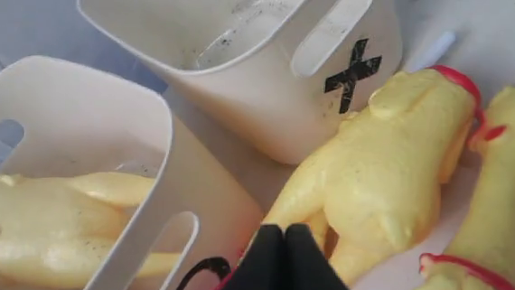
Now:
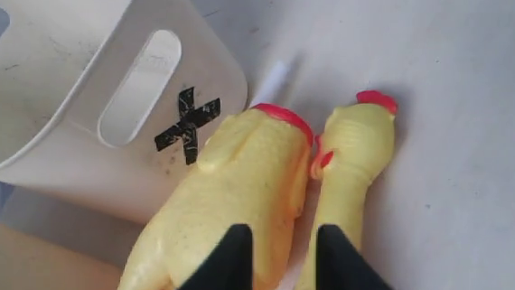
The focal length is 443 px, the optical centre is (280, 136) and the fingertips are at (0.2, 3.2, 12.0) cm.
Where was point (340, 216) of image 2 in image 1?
[507, 188]
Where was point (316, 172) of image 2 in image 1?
[476, 144]
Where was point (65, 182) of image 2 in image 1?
[246, 100]
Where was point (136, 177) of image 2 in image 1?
[301, 112]
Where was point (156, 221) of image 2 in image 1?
[323, 153]
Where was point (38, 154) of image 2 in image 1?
[241, 68]
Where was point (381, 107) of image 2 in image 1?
out of view
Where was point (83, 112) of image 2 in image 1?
[288, 38]
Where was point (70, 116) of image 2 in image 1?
[278, 38]
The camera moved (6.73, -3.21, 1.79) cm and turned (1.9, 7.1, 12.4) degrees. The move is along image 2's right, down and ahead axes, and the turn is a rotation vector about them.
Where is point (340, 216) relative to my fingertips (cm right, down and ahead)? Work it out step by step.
In image 1: (507, 188)
Lens distortion: small
With the camera's turn undone = (507, 188) rotated by (-1.9, -7.1, -12.4) degrees = (449, 158)
Parallax in x = 449 − 340 = 109 px
Pixels from centre = 449 − 280 = 169 px
Depth = (focal length × move right − pixels from centre × move ahead) / parallax = (443 × 6.73 − 169 × 1.79) / 109 = (2981.39 − 302.51) / 109 = 2678.88 / 109 = 24.6 cm
Right of the camera = (x − centre x) × depth / focal length = (340 − 280) × 24.6 / 443 = 3.3 cm
Down from the camera = (y − centre y) × depth / focal length = (216 − 136) × 24.6 / 443 = 4.4 cm
Offset = (right, down, depth) − fingertips = (3.3, 4.4, 24.6) − (0.2, 3.2, 12.0) = (3.1, 1.2, 12.6) cm
Would the fingertips close on that exact spot? no
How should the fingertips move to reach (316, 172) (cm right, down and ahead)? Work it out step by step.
In image 1: (476, 144)
Lens distortion: small
With the camera's turn undone = (476, 144) rotated by (-1.9, -7.1, -12.4) degrees = (413, 123)
Parallax in x = 413 − 316 = 97 px
Pixels from centre = 413 − 280 = 133 px
Depth = (focal length × move right − pixels from centre × move ahead) / parallax = (443 × 6.73 − 133 × 1.79) / 97 = (2981.39 − 238.07) / 97 = 2743.32 / 97 = 28.3 cm
Right of the camera = (x − centre x) × depth / focal length = (316 − 280) × 28.3 / 443 = 2.3 cm
Down from the camera = (y − centre y) × depth / focal length = (172 − 136) × 28.3 / 443 = 2.3 cm
Offset = (right, down, depth) − fingertips = (2.3, 2.3, 28.3) − (0.2, 3.2, 12.0) = (2.1, -0.9, 16.3) cm
Would the fingertips close on that exact spot? no
